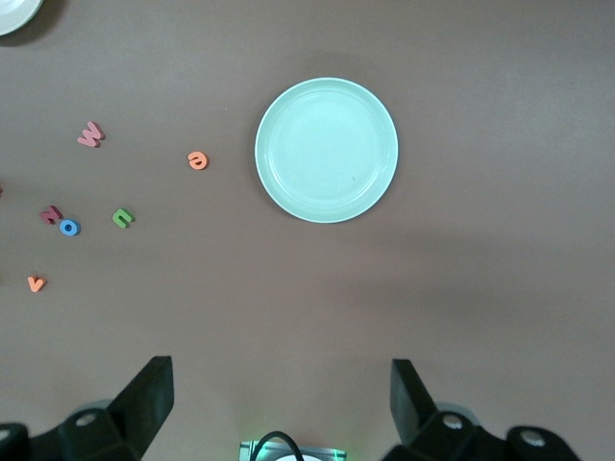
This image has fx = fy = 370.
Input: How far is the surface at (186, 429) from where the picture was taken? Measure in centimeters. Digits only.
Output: 66.3
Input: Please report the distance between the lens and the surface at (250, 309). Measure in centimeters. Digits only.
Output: 60.3
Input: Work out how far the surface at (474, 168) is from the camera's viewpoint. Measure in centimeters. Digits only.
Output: 54.8
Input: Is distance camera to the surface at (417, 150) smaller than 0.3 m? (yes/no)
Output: No
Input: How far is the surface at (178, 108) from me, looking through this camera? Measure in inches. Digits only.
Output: 20.5
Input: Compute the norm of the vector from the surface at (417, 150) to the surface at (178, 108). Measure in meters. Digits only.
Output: 0.347
